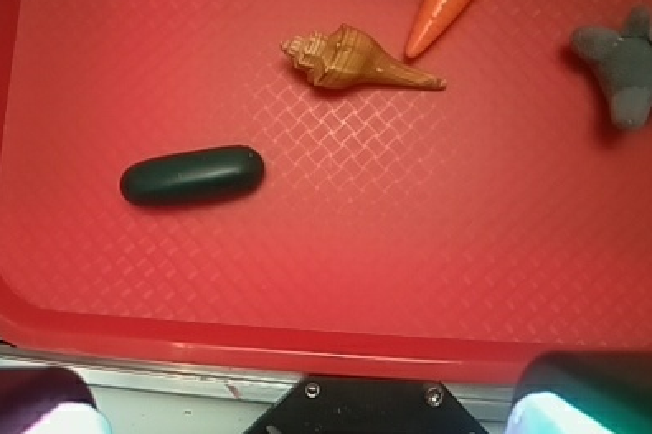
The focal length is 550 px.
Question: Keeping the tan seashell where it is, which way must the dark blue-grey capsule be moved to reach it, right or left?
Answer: right

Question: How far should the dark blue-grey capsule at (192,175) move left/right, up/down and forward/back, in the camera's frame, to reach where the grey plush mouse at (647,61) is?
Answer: right 23.3 centimetres, then up 5.8 centimetres, then back 1.4 centimetres

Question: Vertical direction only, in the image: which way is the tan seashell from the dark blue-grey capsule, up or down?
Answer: up

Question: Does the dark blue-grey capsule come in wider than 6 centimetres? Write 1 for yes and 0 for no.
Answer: 0

